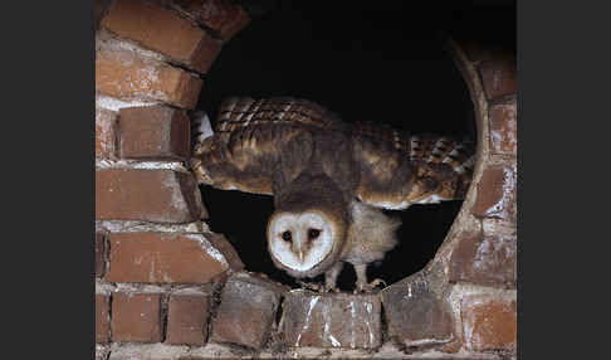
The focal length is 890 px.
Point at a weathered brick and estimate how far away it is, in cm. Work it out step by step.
Position in the image: (165, 258)
Endpoints: (110, 256), (240, 267)
Apparent size = √((240 - 110)² + (267 - 256)²) = 130 px
Real size ≈ 22.0 cm
Distance from the camera = focal length × real size / apparent size = 890 × 22.0 / 130 = 150.6 cm
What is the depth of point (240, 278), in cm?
149.8
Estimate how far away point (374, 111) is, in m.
1.966
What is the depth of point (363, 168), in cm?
167.2
